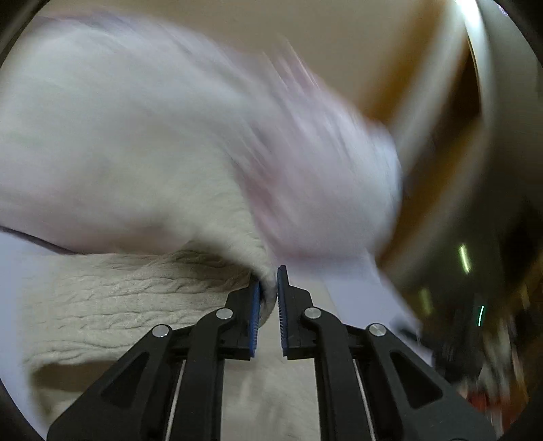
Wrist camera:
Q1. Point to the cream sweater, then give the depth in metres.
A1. column 112, row 305, 0.154 m

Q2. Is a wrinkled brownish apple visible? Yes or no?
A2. No.

